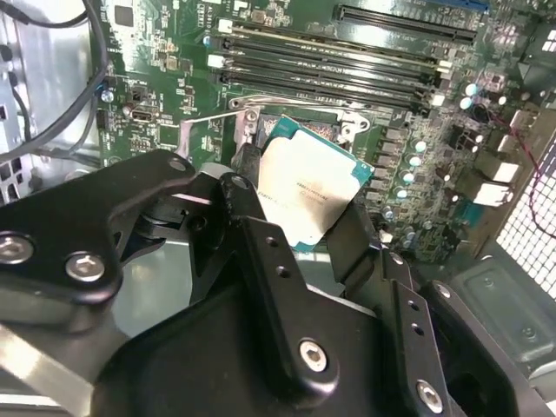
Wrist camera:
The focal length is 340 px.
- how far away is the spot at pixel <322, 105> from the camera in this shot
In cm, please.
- Maybe 24.4 cm.
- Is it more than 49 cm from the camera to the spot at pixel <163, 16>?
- Nope.
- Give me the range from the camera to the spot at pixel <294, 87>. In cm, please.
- Roughly 23.8 cm from the viewpoint.
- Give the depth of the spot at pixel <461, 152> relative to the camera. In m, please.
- Roughly 0.269 m.
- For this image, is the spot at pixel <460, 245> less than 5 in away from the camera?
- Nope.
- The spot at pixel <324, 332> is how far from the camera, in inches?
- Roughly 2.7 in from the viewpoint.
